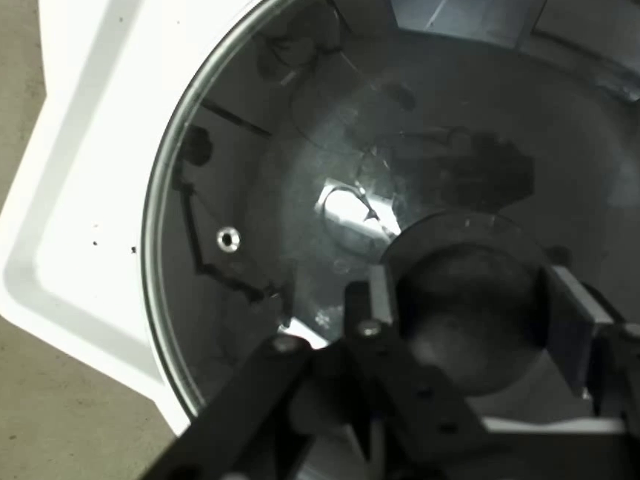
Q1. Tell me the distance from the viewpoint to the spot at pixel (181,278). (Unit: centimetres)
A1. Approximately 21.2 cm.

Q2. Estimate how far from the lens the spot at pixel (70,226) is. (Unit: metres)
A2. 0.352 m from the camera.

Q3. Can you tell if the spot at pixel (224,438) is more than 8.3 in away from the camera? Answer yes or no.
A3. no

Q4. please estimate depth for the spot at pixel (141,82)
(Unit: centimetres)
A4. The spot at pixel (141,82) sits about 32.2 cm away.

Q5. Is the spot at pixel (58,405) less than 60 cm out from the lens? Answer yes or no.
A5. no

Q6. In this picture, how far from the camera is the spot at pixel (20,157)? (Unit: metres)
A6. That's 1.216 m.

